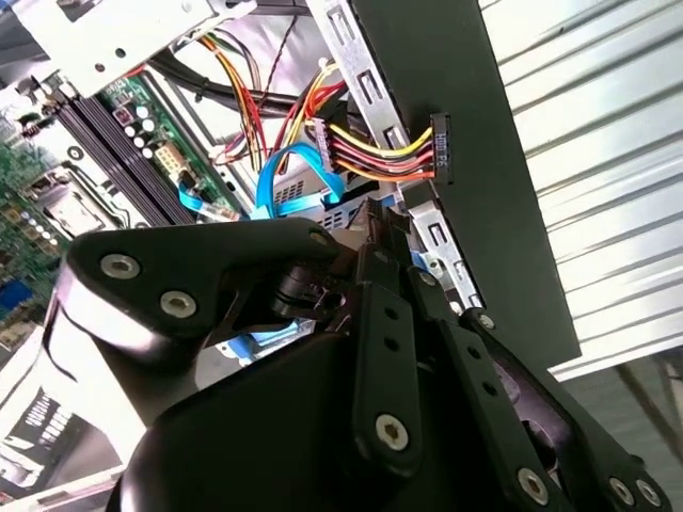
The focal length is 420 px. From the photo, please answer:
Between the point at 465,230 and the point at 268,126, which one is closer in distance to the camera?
the point at 465,230

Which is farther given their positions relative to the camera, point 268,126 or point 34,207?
point 34,207

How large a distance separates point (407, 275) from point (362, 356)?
5.2cm

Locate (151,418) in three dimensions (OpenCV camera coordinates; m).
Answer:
(-0.030, 0.026, 0.066)

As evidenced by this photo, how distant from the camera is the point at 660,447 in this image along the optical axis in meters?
1.89

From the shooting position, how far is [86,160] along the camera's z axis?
325 mm

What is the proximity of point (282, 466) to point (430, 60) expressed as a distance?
132mm

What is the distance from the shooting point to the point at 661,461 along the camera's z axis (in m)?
1.94

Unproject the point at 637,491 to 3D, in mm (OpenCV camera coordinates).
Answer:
(58, 46, 81)

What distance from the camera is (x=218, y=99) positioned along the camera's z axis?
0.26 m

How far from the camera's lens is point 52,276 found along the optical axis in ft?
1.27

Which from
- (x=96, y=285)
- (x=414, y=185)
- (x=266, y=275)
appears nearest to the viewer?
(x=96, y=285)

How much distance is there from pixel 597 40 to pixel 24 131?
16.41 inches

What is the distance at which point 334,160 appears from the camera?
0.548 ft

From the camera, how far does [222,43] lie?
0.899 feet

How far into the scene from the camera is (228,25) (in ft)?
0.91

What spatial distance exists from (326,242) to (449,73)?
0.08 meters

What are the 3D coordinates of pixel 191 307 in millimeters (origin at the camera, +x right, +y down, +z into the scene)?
(-26, 10, 74)

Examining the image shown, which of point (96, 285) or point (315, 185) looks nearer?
point (96, 285)

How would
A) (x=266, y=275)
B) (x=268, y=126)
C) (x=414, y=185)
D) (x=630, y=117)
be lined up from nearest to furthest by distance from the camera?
1. (x=266, y=275)
2. (x=414, y=185)
3. (x=268, y=126)
4. (x=630, y=117)

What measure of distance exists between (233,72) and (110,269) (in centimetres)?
20.4

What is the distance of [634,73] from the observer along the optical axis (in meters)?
0.31

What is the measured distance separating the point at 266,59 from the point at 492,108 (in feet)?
0.63
